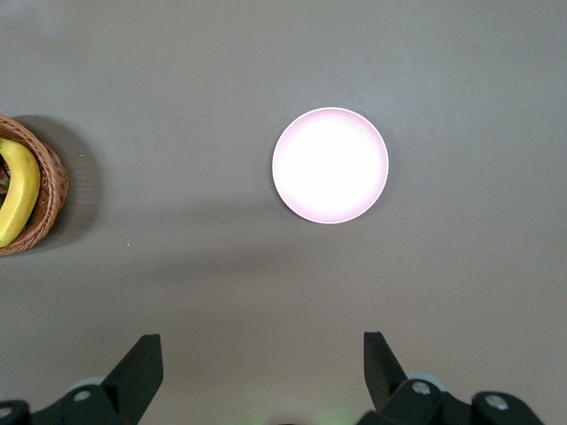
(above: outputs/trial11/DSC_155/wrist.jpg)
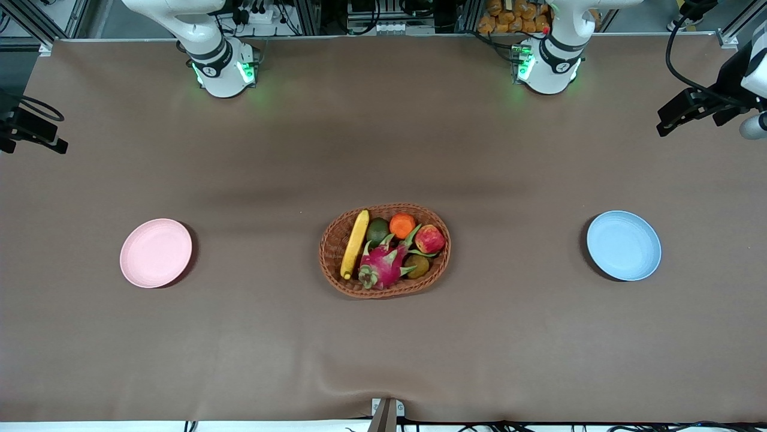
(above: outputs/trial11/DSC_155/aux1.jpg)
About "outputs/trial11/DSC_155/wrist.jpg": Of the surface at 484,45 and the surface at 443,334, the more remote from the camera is the surface at 443,334.
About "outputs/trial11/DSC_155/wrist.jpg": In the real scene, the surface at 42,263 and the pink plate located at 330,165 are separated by 23 inches, point to point.
